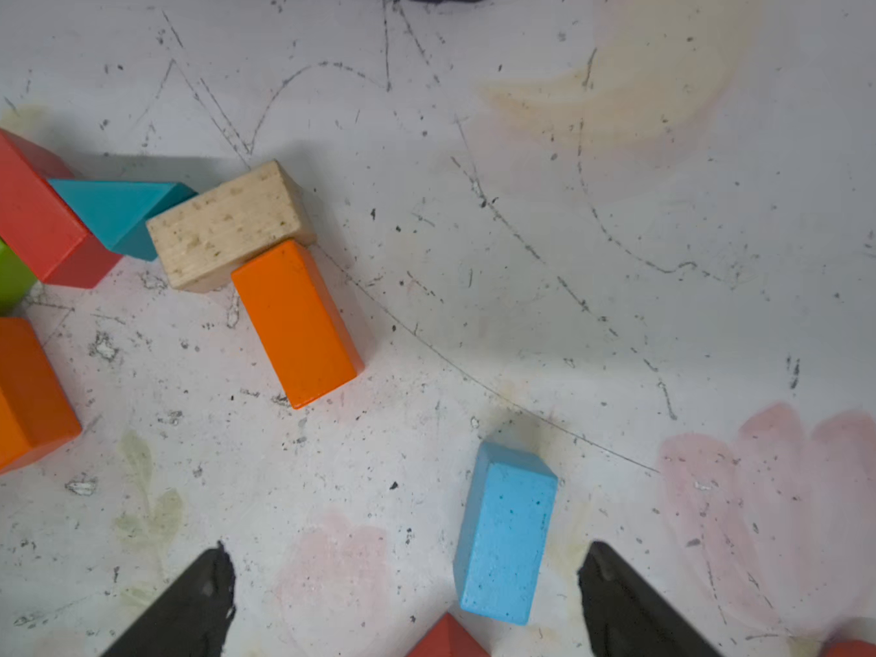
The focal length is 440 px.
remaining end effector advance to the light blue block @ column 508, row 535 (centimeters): 6.0
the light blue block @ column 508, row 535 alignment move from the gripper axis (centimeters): right 4.2, down 6.1
